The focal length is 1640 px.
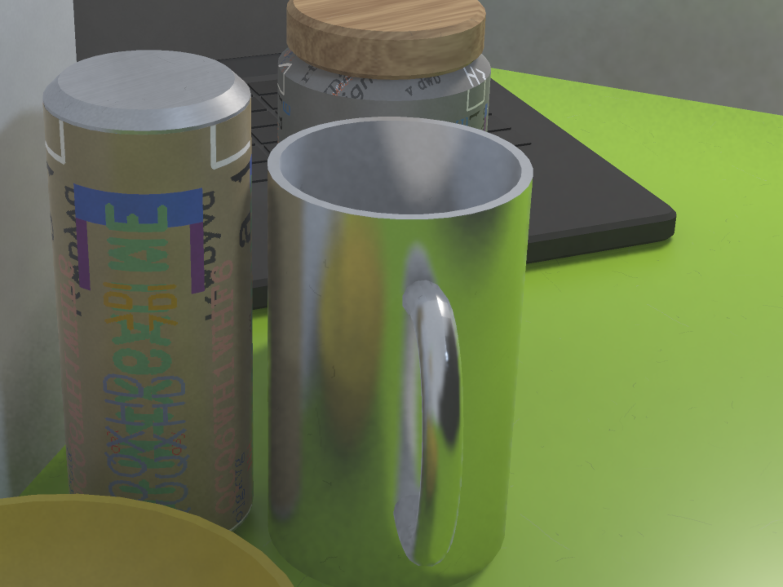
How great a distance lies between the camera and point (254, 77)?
0.781m

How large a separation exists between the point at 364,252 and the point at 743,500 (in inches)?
6.45

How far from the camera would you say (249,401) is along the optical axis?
459 millimetres

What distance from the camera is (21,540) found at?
0.413m

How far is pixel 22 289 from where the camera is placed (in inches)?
18.40

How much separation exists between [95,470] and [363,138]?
11.8cm

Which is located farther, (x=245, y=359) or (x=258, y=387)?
(x=258, y=387)

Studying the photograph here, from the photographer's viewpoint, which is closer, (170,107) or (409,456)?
(170,107)

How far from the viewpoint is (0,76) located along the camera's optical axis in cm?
43.5

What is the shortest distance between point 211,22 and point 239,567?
0.430 metres

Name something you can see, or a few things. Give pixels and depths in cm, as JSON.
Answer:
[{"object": "can", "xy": [154, 279], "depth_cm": 41.8}]

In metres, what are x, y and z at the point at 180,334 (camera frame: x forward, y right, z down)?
(0.427, -0.055, 0.011)

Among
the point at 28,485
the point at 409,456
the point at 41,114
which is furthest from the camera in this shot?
the point at 28,485

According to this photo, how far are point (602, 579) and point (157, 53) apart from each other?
19.0cm

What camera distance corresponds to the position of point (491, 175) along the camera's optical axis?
451 millimetres

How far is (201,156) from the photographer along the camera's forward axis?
16.06 inches

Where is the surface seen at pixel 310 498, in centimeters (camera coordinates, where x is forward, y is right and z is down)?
(44.4, -2.2, 5.6)

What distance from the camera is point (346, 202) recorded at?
0.465 metres
